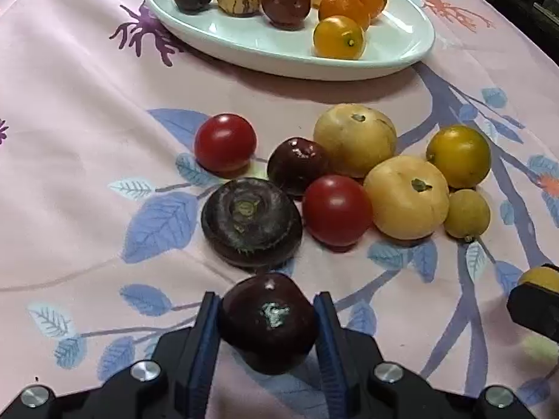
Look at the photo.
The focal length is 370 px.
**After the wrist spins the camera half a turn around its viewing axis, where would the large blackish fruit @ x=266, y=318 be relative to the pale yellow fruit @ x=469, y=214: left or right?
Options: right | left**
right

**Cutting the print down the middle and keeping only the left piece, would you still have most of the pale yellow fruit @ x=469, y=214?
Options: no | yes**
no

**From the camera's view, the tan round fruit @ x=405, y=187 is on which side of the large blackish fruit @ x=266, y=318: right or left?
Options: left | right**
right

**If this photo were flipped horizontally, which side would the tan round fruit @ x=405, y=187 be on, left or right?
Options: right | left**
left

